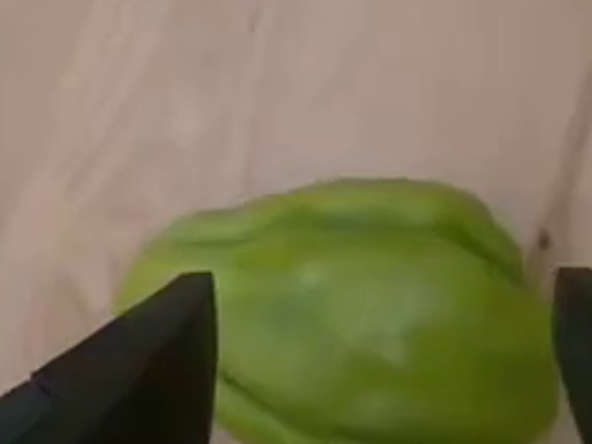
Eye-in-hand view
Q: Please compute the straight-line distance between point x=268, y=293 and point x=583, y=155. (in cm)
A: around 9.4 centimeters
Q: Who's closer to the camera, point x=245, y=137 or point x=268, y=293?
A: point x=268, y=293
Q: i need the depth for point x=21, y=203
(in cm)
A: around 23.1 centimeters
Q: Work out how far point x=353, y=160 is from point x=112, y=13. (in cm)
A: around 8.1 centimeters
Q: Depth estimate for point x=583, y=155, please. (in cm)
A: around 20.8 centimeters
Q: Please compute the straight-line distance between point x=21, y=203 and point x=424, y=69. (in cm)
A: around 11.8 centimeters
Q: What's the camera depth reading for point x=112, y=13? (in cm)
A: around 23.1 centimeters
